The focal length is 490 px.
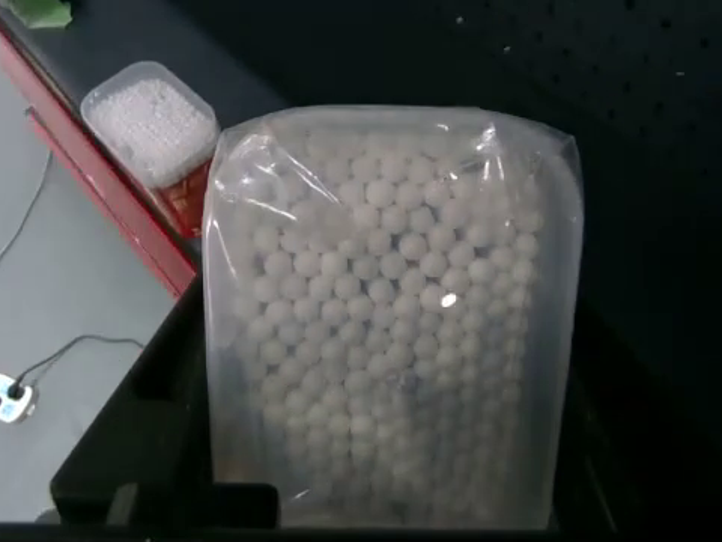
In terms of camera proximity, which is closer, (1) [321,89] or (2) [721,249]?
(2) [721,249]

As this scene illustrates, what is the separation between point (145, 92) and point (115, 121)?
0.028m

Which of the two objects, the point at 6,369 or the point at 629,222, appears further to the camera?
the point at 6,369

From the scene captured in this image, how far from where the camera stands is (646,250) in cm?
34.9

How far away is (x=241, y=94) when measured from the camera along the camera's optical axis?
1.400 ft

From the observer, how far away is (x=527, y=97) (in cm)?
39.6

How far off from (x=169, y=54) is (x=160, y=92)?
0.169m

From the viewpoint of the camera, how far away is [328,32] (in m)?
0.456

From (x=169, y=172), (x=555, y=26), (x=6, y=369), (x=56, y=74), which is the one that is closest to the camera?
(x=169, y=172)

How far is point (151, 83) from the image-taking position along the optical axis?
1.052 feet

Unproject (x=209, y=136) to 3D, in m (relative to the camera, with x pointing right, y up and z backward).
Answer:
(-0.091, 0.081, -0.295)

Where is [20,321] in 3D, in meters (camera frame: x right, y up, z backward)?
(-0.929, -0.138, -1.307)

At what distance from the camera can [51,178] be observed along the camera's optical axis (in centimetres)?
144.8

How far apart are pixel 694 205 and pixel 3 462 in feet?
4.805

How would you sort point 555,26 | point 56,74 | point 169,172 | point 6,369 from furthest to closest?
point 6,369
point 56,74
point 555,26
point 169,172

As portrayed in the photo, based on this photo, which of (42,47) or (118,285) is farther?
(118,285)

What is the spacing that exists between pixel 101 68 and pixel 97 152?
0.336 feet

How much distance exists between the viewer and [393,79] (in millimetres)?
421

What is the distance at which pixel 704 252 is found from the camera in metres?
0.341

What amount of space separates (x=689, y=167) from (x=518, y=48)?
0.148 metres

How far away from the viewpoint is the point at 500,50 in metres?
0.401

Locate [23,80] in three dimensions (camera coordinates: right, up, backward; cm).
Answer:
(-33.3, 18.8, -47.2)

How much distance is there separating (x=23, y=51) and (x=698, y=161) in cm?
58.3
